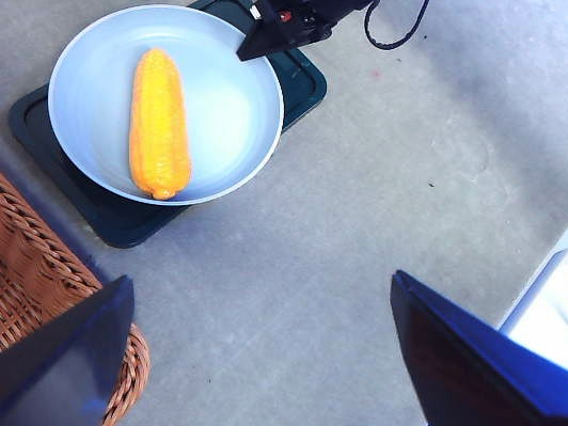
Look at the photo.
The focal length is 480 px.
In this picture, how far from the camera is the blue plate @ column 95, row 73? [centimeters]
44.1
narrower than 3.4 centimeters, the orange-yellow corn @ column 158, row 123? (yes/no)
no
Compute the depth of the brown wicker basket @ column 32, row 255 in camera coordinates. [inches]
13.1
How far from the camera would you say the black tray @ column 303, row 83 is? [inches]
19.9
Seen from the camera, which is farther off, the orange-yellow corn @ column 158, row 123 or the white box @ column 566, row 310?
white box
